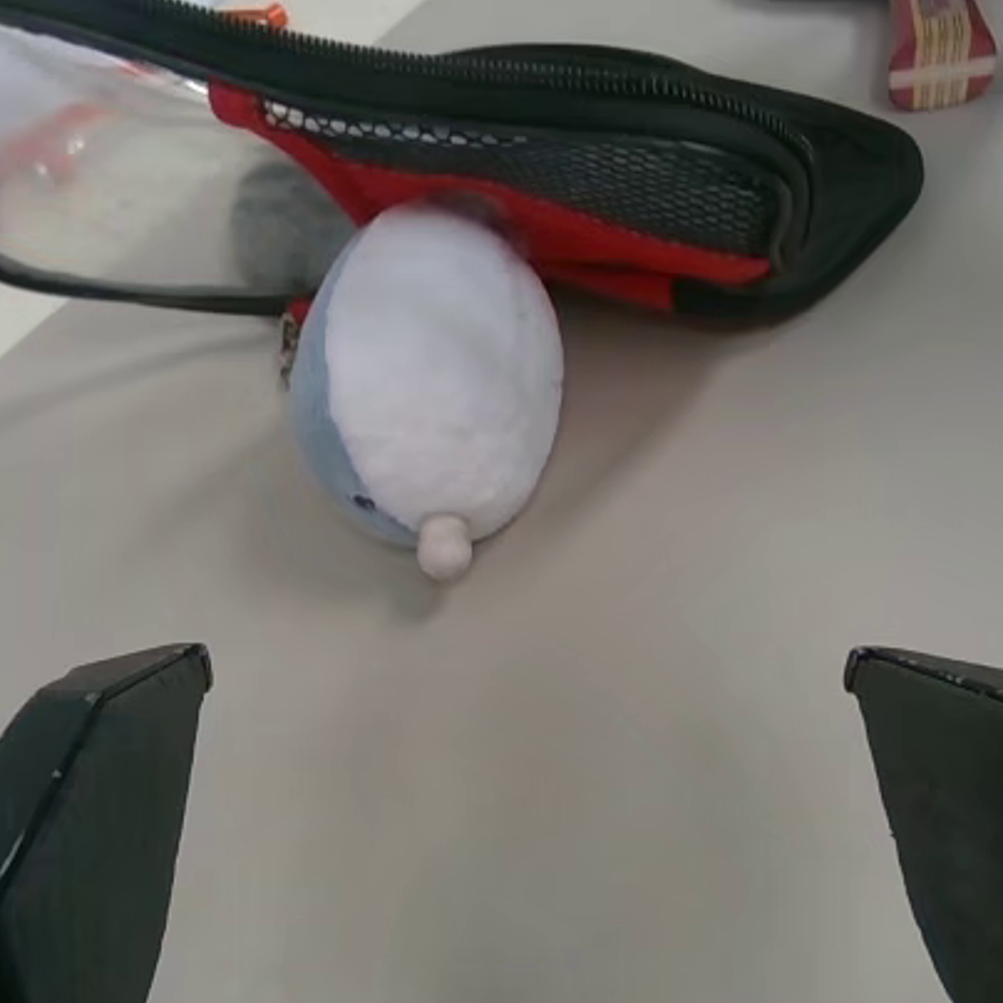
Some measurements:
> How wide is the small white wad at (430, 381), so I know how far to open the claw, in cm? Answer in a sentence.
The true width of the small white wad at (430, 381) is 6.9cm.
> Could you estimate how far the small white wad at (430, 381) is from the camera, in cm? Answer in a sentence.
The camera is separated from the small white wad at (430, 381) by 22.2cm.
